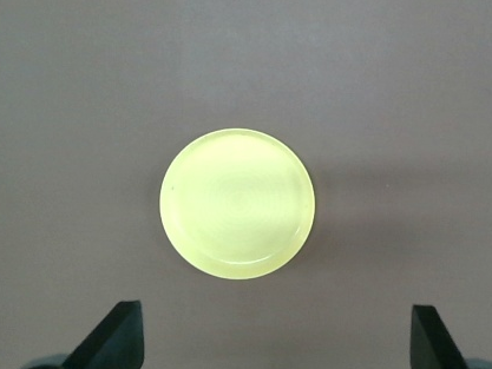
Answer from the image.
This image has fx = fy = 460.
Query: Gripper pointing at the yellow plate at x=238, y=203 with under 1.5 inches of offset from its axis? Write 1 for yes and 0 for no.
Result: 0
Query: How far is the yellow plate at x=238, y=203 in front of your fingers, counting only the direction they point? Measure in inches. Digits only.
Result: 15.6
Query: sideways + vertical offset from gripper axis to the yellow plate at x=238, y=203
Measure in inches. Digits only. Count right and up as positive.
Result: [-2.9, -2.1]
